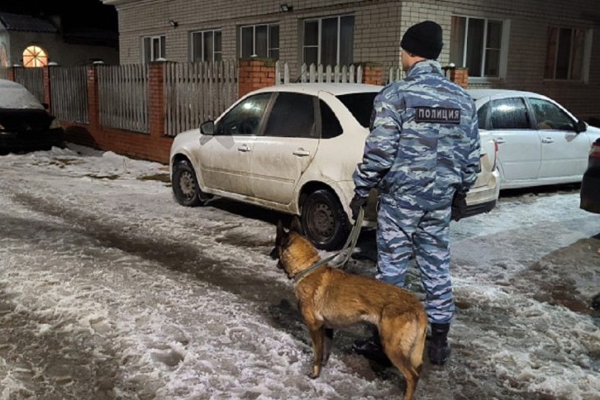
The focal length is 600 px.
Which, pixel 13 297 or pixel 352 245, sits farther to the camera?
pixel 13 297

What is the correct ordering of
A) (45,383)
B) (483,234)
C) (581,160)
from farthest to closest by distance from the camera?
(581,160)
(483,234)
(45,383)

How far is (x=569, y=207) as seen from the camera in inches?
320

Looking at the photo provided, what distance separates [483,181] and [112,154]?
366 inches

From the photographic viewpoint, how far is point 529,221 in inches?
287

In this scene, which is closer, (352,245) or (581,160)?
(352,245)

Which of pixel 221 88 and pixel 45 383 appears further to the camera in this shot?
pixel 221 88

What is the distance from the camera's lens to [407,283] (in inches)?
203

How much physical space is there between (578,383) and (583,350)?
51 centimetres

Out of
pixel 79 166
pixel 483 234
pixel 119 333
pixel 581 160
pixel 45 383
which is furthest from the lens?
pixel 79 166

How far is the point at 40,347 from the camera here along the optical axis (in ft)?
12.5

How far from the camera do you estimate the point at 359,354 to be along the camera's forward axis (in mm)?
3764

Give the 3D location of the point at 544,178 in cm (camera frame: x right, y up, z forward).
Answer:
(351, 31, 867)

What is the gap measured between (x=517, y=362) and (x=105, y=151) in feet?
39.3

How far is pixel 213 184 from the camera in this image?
7.42 metres

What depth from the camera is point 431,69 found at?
3.40 meters

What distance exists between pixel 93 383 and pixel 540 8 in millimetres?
13636

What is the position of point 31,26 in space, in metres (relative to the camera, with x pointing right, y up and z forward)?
(-12.95, 8.40, 28.90)

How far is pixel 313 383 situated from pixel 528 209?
549 cm

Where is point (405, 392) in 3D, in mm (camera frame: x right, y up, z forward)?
(576, -1055, 3291)

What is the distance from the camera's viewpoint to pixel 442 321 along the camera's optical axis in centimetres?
359

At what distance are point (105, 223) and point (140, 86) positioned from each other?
6.12 metres

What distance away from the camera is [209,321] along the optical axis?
168 inches
